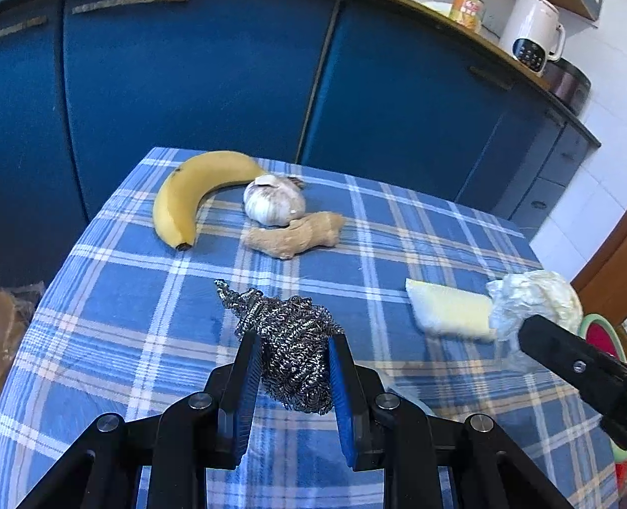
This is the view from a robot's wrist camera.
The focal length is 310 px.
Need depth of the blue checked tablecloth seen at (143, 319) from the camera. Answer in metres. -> 0.181 metres
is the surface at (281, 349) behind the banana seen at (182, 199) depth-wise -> No
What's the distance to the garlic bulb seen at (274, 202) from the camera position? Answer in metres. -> 0.260 metres
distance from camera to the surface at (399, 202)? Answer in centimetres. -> 36.6 centimetres
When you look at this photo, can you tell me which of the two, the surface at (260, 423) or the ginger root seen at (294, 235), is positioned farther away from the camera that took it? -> The ginger root seen at (294, 235)
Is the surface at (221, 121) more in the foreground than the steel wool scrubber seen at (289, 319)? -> No
